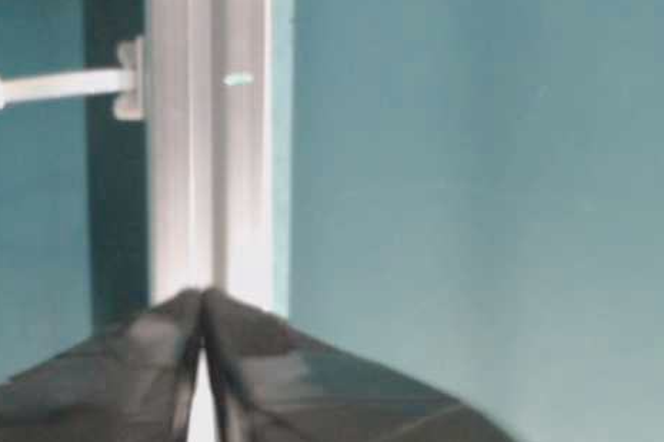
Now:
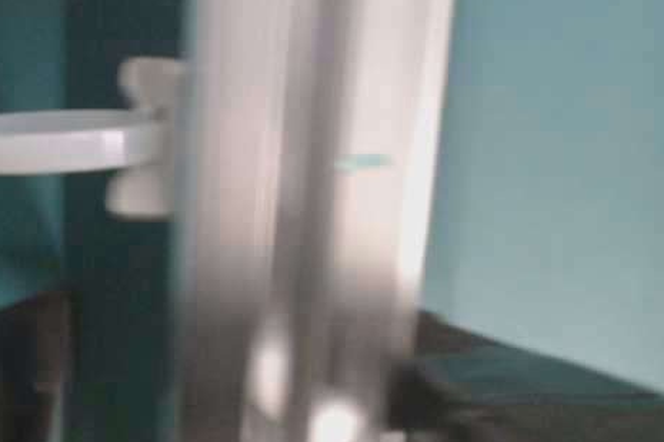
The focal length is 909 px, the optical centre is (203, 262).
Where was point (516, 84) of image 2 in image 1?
[360, 62]
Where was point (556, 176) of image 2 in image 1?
[389, 117]
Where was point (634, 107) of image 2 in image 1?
[433, 73]
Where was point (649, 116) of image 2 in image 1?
[442, 78]
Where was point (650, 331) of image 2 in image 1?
[459, 214]
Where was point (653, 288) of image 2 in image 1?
[458, 186]
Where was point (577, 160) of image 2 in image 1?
[402, 107]
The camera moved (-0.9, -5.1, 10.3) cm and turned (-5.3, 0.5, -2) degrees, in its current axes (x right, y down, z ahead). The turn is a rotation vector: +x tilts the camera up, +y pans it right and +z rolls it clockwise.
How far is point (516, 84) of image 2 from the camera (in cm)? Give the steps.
Same point in image 1: (360, 62)
Lens distortion: small
With the camera's turn undone = (360, 62) rotated by (5.3, -0.5, 2) degrees = (364, -22)
Shift in x = 364 - 516 = -152 px
Pixels from centre = 364 - 203 = 161 px
Depth = (focal length · move right - pixels from centre · move ahead) / shift = (909 · (-0.9) - 161 · 10.3) / (-152) = (-818.1 - 1658.3) / (-152) = -2476.4 / (-152) = 16.3 cm
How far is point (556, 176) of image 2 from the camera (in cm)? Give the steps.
Same point in image 1: (389, 117)
Lens distortion: small
With the camera's turn undone = (389, 117) rotated by (5.3, -0.5, 2) degrees = (391, 36)
Shift in x = 391 - 556 = -165 px
Pixels from centre = 391 - 203 = 188 px
Depth = (focal length · move right - pixels from centre · move ahead) / shift = (909 · (-0.9) - 188 · 10.3) / (-165) = (-818.1 - 1936.4) / (-165) = -2754.5 / (-165) = 16.7 cm
